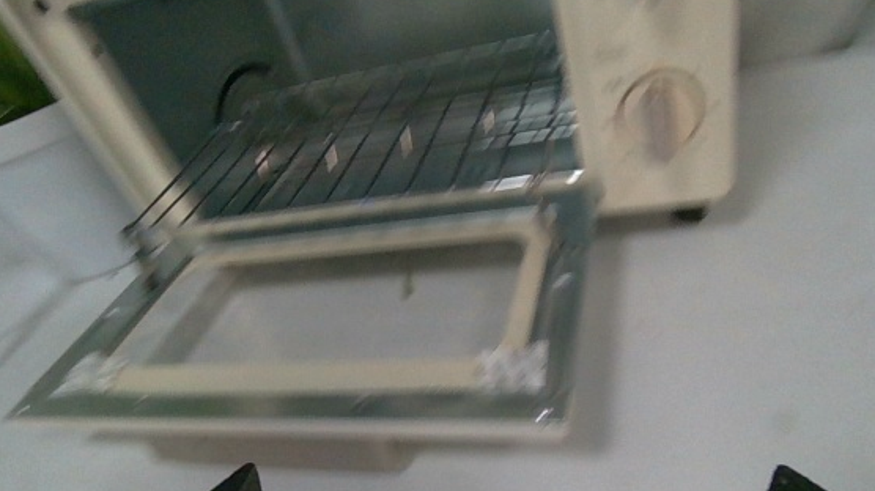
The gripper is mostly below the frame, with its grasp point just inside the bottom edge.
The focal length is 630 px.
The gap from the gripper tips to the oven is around 0.234 meters.
